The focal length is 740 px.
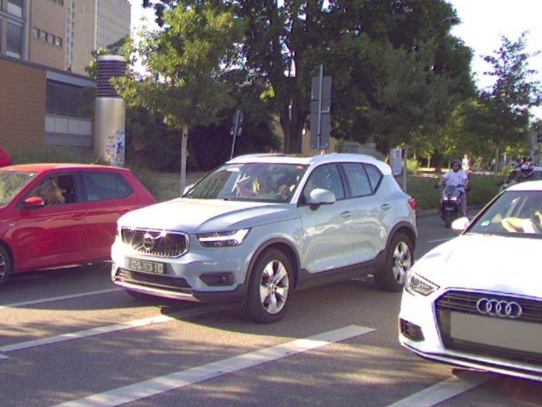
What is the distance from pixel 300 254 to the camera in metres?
7.68

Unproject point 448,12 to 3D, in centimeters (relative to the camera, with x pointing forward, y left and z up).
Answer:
(3537, -782, 835)

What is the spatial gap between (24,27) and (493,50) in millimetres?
35823

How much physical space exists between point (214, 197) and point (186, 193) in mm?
838

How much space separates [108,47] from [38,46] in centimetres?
3511

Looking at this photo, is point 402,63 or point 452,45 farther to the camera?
point 452,45

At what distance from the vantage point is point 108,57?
854 inches

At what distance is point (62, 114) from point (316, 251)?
2820 centimetres

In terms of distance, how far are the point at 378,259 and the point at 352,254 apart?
0.41m

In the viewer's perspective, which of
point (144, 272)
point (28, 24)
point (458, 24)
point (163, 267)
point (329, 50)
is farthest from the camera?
point (28, 24)

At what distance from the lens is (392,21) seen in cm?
3373

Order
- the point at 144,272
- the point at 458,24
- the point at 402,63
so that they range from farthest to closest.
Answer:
1. the point at 458,24
2. the point at 402,63
3. the point at 144,272

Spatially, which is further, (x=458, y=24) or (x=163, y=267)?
(x=458, y=24)

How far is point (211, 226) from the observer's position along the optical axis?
6.95 m

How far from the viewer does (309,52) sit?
32.8 metres

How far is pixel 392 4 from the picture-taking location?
36.0 meters

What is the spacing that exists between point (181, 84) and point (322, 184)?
7.05 m

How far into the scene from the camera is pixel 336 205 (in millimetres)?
8274

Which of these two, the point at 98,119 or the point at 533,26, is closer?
the point at 98,119

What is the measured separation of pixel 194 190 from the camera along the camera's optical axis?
28.7 ft

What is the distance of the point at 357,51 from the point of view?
32978 millimetres

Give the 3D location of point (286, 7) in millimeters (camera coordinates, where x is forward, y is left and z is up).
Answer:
(32986, -663, 8270)

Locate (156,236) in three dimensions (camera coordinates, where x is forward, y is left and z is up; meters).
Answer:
(7.13, 1.10, -0.31)
